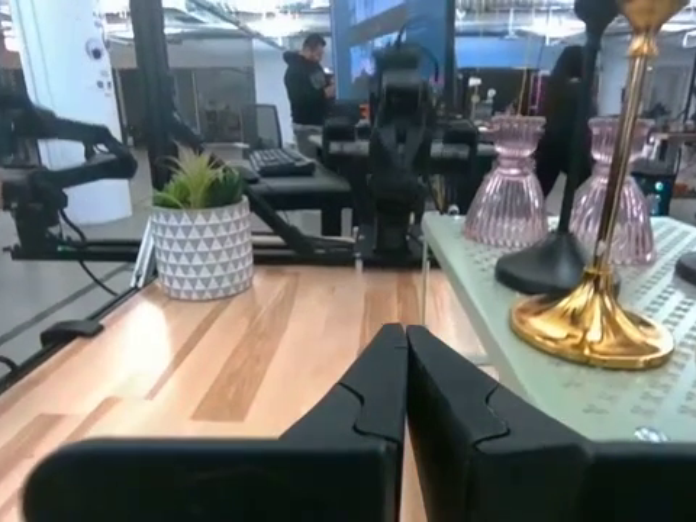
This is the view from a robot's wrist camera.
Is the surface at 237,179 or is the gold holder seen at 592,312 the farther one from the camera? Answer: The surface at 237,179.
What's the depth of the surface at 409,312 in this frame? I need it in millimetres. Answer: 596mm.
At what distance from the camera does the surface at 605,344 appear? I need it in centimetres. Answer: 19.1cm.
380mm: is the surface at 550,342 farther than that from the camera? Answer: No.
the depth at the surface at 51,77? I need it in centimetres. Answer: 364.1cm.
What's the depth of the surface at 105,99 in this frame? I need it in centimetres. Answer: 399.9cm.
